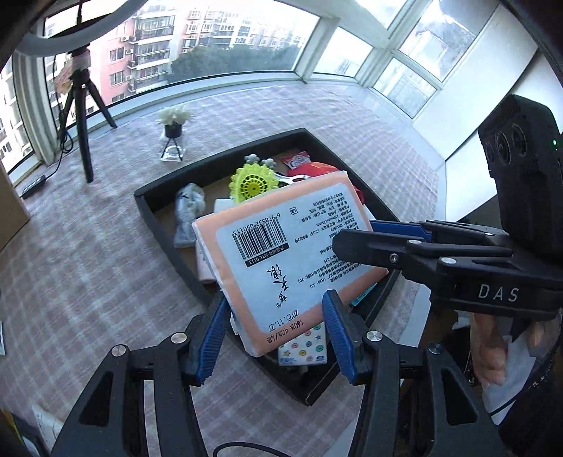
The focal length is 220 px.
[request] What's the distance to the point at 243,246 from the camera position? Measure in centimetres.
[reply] 10.4
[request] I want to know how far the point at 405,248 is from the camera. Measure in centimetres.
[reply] 8.8
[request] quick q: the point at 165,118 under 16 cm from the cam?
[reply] no
